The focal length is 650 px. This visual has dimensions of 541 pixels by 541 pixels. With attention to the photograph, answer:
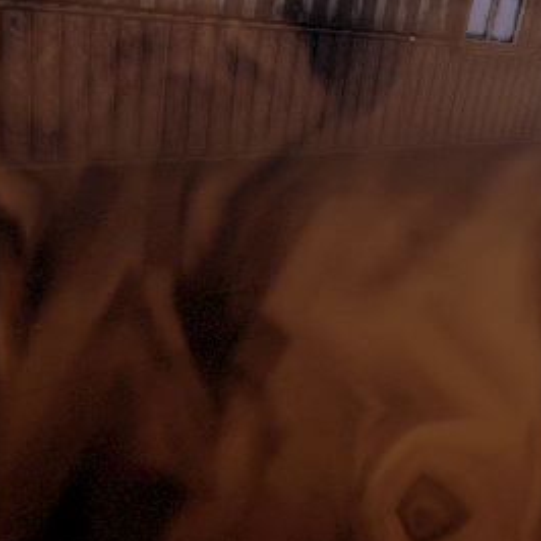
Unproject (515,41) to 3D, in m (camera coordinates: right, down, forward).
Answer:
(2.07, -1.96, 5.51)

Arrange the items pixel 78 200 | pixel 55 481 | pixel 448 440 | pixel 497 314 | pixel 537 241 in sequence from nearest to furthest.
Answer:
pixel 55 481 < pixel 448 440 < pixel 497 314 < pixel 78 200 < pixel 537 241

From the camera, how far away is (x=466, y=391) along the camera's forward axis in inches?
76.5

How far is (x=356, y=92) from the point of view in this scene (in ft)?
14.9

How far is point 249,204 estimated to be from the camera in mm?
3298

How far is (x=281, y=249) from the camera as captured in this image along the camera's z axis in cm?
278

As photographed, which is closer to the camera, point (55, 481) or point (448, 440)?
point (55, 481)

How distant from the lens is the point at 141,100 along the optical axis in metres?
3.57

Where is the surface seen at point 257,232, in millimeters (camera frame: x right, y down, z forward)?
(-67, -180, 2929)

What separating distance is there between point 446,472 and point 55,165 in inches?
103

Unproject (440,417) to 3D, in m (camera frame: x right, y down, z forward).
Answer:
(0.45, 0.39, 1.80)

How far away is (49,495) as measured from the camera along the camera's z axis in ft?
4.41

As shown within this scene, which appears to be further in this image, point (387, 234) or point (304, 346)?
point (387, 234)

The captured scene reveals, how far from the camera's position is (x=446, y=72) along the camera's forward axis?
5041 millimetres

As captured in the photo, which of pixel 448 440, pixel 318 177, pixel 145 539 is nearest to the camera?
pixel 145 539

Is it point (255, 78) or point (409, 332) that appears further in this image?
point (255, 78)

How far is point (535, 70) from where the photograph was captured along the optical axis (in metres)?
5.75

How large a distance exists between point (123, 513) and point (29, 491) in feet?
0.66

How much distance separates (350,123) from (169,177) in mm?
1655

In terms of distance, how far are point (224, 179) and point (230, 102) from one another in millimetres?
596

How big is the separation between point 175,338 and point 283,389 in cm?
38

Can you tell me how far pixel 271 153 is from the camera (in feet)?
14.1

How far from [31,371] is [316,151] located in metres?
3.17
